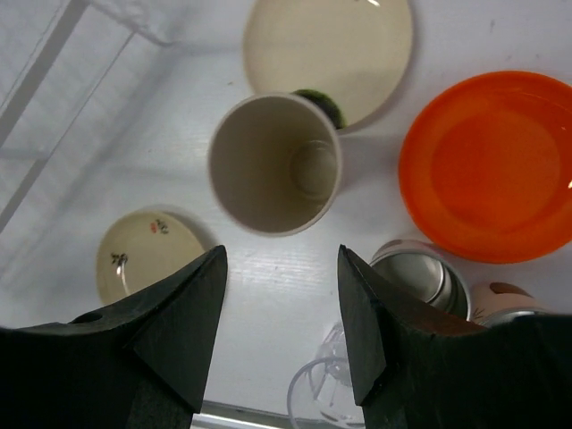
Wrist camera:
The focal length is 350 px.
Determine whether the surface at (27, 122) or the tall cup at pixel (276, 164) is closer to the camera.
The tall cup at pixel (276, 164)
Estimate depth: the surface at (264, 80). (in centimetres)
Roughly 33.8 centimetres
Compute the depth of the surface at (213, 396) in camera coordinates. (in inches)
Roughly 15.4 inches
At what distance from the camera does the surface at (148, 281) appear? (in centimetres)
Roughly 39.8 centimetres
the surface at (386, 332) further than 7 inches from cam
No
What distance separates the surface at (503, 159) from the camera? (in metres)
Roughly 0.284 metres
